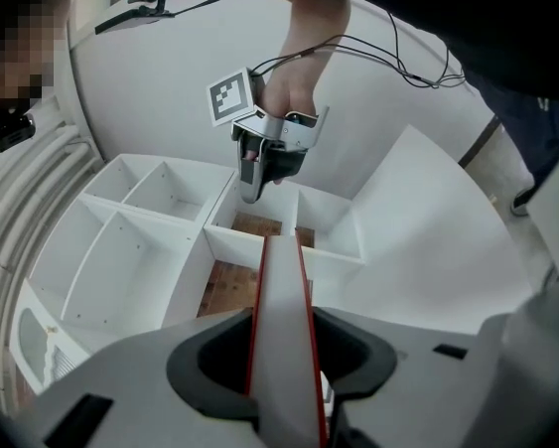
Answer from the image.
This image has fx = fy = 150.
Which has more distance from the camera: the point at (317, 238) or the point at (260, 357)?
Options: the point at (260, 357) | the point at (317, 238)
the point at (317, 238)
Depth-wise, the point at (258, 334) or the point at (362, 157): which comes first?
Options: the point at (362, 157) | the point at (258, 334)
the point at (258, 334)
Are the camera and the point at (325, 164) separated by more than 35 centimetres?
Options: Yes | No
Yes
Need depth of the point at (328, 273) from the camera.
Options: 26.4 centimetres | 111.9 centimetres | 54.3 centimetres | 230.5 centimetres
54.3 centimetres
